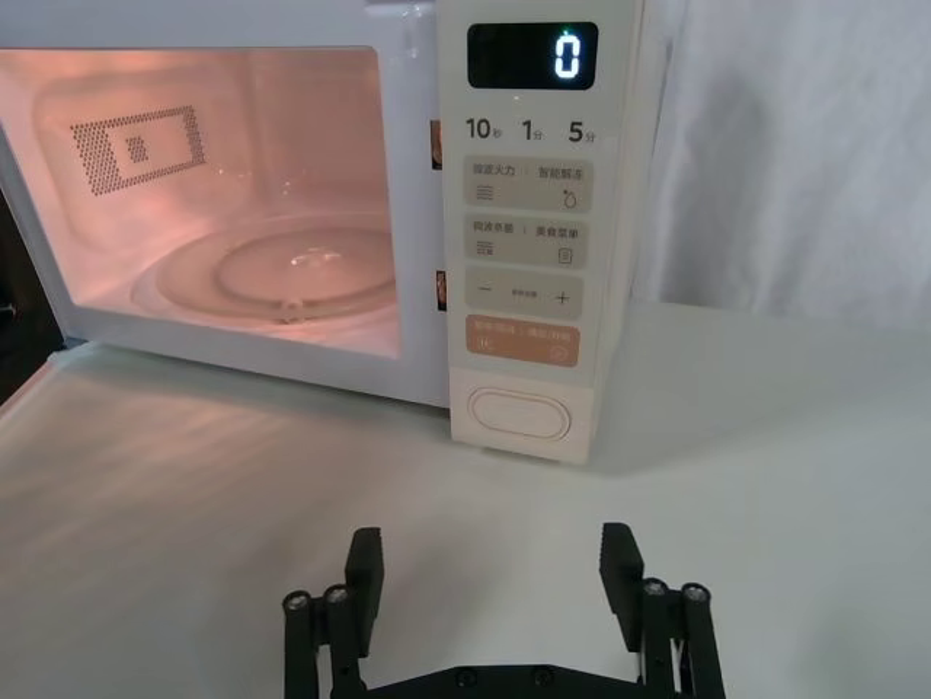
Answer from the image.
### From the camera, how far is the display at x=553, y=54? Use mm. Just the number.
223

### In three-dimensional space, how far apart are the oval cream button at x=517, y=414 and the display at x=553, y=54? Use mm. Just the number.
177

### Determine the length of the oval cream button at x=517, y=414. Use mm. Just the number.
56

